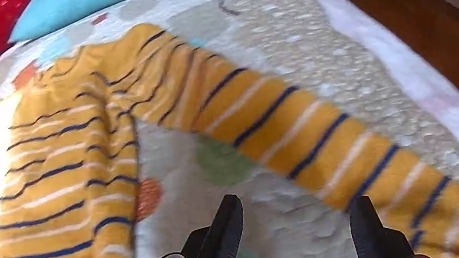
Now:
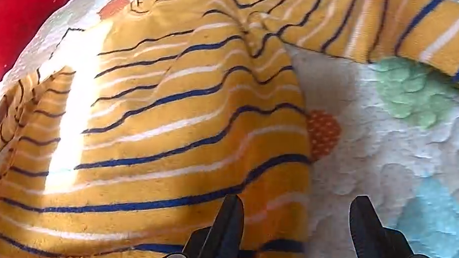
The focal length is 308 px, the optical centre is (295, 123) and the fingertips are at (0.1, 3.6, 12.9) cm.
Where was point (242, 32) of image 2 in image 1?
[103, 112]
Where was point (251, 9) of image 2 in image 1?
[116, 86]
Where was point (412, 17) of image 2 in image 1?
[209, 92]
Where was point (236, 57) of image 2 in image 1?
[94, 137]
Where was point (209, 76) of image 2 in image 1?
[76, 153]
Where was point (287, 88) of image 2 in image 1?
[125, 161]
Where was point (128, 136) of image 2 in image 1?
[28, 203]
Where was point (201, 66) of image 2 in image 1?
[71, 144]
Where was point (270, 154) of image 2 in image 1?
[103, 217]
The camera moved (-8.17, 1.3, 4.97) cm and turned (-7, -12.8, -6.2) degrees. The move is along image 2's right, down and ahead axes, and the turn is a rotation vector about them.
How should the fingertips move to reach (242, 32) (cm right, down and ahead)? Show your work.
Same point in image 1: (103, 112)
Lens distortion: too large to triangulate
Depth ~ 24.5 cm
Right of the camera ~ -4.3 cm
Down from the camera ~ -7.6 cm
Offset = (right, down, depth) - fingertips = (-4.3, -7.6, 24.5) - (0.1, 3.6, 12.9) = (-4.4, -11.2, 11.6) cm
Would closing now pinch that exact spot? no
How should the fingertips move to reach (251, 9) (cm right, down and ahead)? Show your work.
Same point in image 1: (116, 86)
Lens distortion: too large to triangulate
Depth ~ 28.2 cm
Right of the camera ~ -4.2 cm
Down from the camera ~ -11.0 cm
Offset = (right, down, depth) - fingertips = (-4.2, -11.0, 28.2) - (0.1, 3.6, 12.9) = (-4.3, -14.6, 15.3) cm
Would closing now pinch that exact spot? no
